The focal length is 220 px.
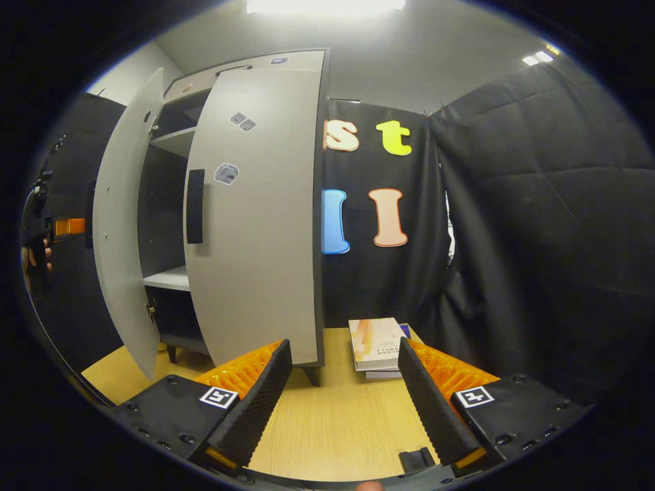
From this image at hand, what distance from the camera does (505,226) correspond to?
60.4cm

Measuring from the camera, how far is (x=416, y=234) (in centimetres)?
99.0

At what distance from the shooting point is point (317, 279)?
430 millimetres

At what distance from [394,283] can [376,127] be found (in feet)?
3.120

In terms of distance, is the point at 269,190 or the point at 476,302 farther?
the point at 476,302

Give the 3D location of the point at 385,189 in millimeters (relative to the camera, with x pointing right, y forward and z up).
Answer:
(274, 980, 302)

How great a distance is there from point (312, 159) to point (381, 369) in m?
0.639

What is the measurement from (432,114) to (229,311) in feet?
4.790

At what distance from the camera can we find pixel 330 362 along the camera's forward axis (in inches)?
24.33

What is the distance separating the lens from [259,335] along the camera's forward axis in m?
0.410

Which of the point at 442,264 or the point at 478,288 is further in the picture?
the point at 442,264

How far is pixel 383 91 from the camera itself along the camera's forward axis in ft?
3.699

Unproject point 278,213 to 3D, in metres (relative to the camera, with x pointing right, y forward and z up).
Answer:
(-0.091, 0.393, 0.066)

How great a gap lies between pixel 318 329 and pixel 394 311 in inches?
26.22

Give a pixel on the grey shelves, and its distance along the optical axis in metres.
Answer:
(170, 275), 0.528 metres

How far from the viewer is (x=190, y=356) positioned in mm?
570

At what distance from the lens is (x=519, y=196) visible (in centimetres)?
51.8

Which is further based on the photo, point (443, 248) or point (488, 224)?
point (443, 248)
